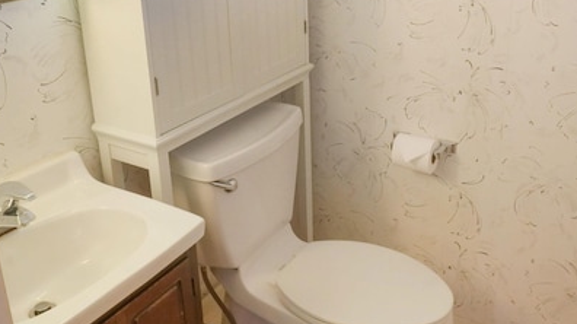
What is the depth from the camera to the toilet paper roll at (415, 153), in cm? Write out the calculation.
Edges: (390, 147), (438, 158)
Physical span across the line of sight: about 15.0 cm
Apparent span = sqrt((438 - 390)^2 + (158 - 147)^2) = 49 px
Focal length: about 620 px
Distance from the camera = focal length * physical span / apparent span = 620 * 15.0 / 49 = 189.8 cm
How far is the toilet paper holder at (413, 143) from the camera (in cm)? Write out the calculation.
Edges: (392, 139), (455, 151)
Physical span across the line of sight: about 19.8 cm
Apparent span = sqrt((455 - 392)^2 + (151 - 139)^2) = 64 px
Distance from the camera = focal length * physical span / apparent span = 620 * 19.8 / 64 = 191.8 cm
